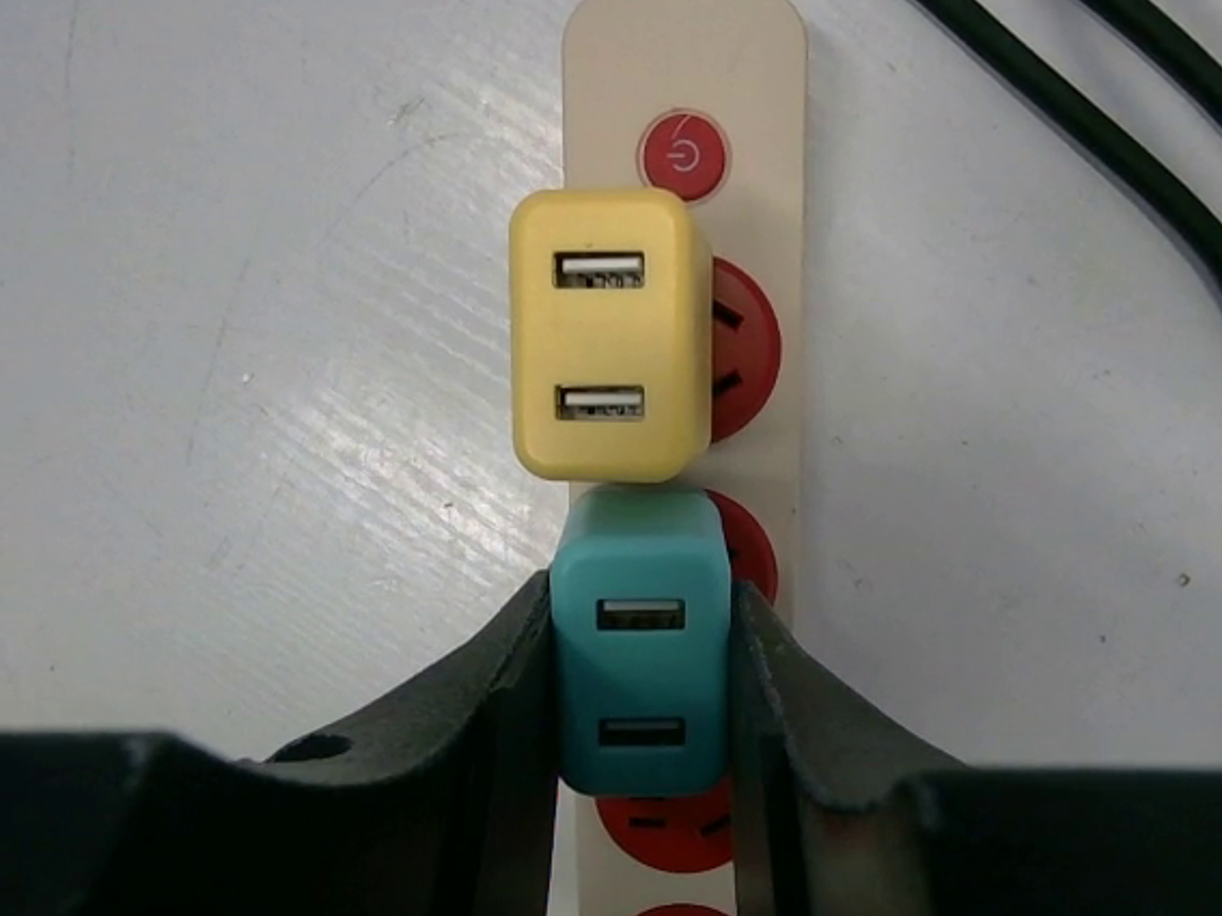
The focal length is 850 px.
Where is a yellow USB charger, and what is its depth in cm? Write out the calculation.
Location: (611, 337)
Endpoints: (611, 190), (611, 481)
Size in the image = 481 - 190 = 291 px
True size ≈ 4.1 cm
Depth = focal length · true size / size in the image = 850 · 4.1 / 291 = 12.0 cm
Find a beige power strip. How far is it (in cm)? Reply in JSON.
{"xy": [686, 61], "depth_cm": 15.4}
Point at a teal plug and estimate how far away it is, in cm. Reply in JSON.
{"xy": [641, 697], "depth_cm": 12.9}
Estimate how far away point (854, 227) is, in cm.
18.6
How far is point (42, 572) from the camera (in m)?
0.201
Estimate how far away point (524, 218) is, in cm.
11.7
